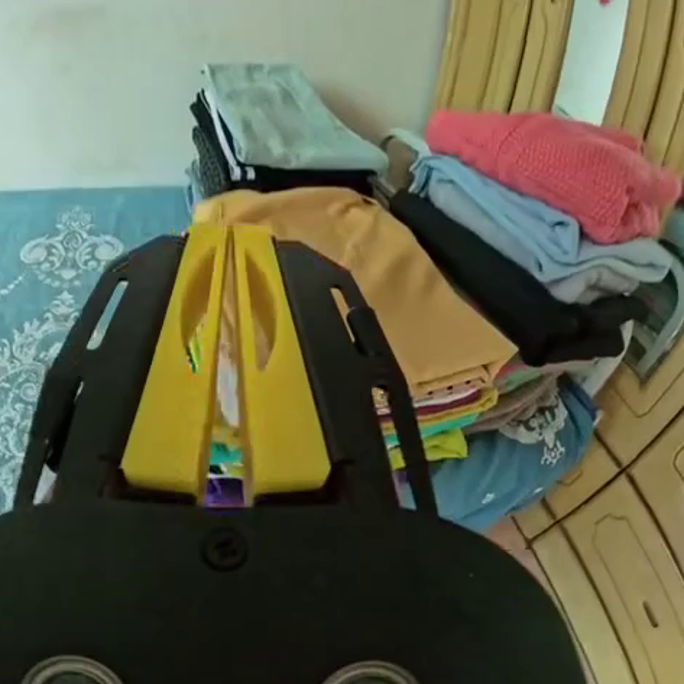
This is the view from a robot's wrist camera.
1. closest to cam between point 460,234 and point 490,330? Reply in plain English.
Checking point 460,234 against point 490,330, the one with less depth is point 490,330.
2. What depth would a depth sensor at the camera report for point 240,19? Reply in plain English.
From the viewpoint of this photo, point 240,19 is 1.016 m away.
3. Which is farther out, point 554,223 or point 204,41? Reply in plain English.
Out of point 554,223 and point 204,41, the one further from the camera is point 204,41.
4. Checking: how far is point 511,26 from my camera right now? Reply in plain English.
The distance from the camera to point 511,26 is 0.983 m.
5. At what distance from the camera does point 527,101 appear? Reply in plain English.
From where the picture was taken, point 527,101 is about 1.043 m away.
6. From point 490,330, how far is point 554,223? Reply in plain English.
The distance separating point 490,330 and point 554,223 is roughly 0.208 m.
